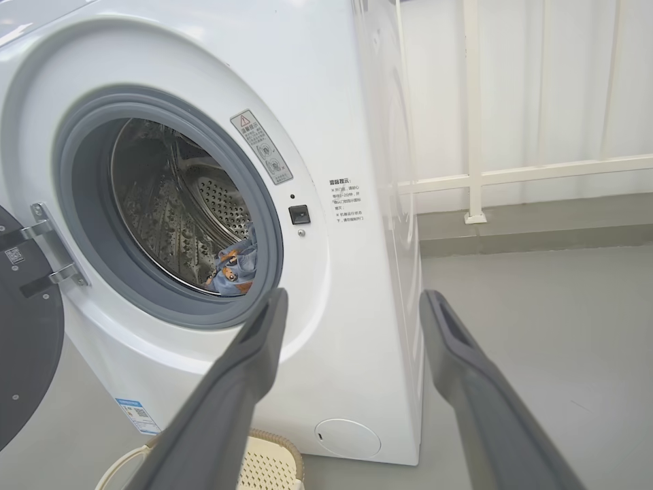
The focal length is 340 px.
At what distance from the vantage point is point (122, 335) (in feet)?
1.783

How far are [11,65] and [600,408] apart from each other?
96.8cm

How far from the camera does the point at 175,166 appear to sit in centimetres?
71.3

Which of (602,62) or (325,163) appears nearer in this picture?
(325,163)

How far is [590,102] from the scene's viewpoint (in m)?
0.873

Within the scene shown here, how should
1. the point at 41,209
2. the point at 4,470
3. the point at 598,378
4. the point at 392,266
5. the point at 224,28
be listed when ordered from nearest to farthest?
the point at 224,28 → the point at 392,266 → the point at 41,209 → the point at 598,378 → the point at 4,470

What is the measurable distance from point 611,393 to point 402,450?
1.326ft

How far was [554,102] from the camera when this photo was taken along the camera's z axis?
2.946 ft

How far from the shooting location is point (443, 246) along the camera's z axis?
3.450 ft

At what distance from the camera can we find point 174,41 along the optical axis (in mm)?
313

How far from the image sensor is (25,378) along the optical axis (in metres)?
0.462

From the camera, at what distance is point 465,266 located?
103.7 cm

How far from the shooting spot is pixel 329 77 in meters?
0.284

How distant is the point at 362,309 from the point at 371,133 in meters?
0.198

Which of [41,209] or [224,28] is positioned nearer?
[224,28]

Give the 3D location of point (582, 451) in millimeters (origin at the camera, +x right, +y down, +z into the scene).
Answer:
(396, 321, 478)

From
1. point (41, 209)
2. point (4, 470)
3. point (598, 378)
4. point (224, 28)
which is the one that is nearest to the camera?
point (224, 28)

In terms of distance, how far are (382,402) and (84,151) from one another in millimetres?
511

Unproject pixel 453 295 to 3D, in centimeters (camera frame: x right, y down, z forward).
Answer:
(35.6, 14.3, 91.7)

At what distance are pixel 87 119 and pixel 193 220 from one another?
381 millimetres

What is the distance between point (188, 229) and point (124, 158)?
23.5 cm

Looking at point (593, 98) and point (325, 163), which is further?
point (593, 98)

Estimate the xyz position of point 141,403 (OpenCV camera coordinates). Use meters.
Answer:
(-0.347, 0.296, 0.622)
